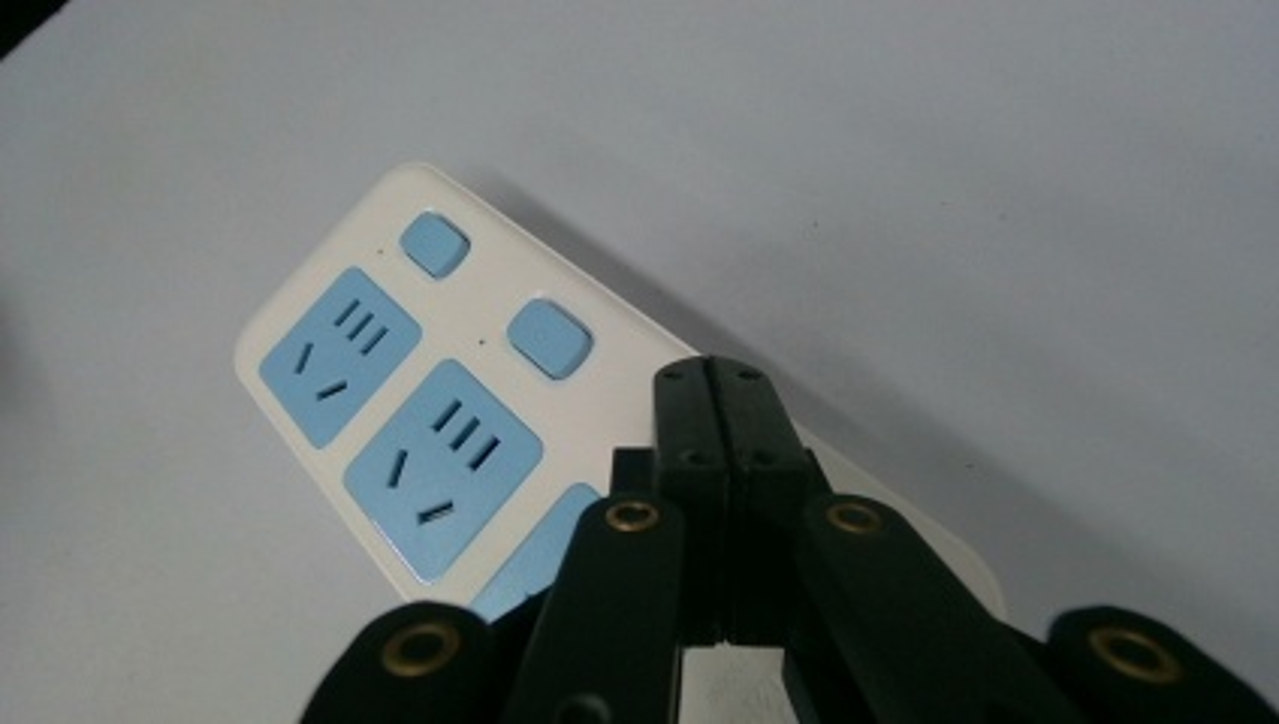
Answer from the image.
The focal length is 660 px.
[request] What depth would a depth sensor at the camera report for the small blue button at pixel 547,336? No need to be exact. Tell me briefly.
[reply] Roughly 5 in from the viewpoint.
